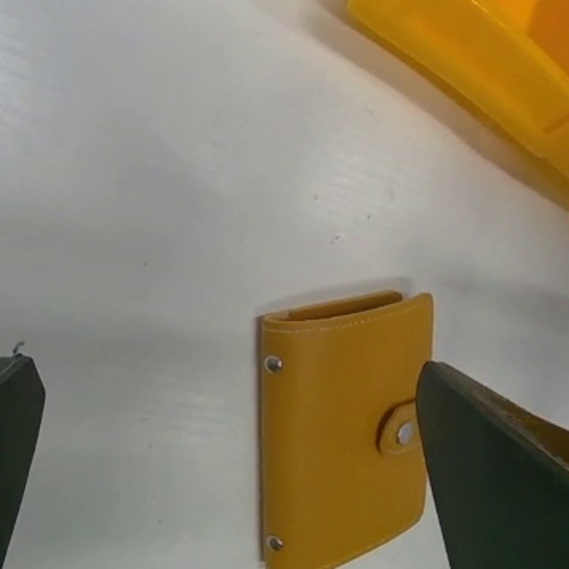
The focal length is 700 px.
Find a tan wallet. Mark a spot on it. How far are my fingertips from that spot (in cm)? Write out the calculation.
Where the fingertips would meet: pixel (225, 373), depth ≈ 14.9 cm
Tan wallet: pixel (344, 347), depth ≈ 25.3 cm
Forward = object depth − fingertip depth = 25.3 − 14.9 = 10.4 cm
Right of the fingertips ≈ 4.0 cm
Down from the fingertips ≈ 0.2 cm
Total distance = √(forward² + right² + down²) = √(10.4² + 4.0² + 0.2²) = 11.1 cm
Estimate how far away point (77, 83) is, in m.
0.198
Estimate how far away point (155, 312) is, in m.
0.227
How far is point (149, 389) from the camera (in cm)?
23.1
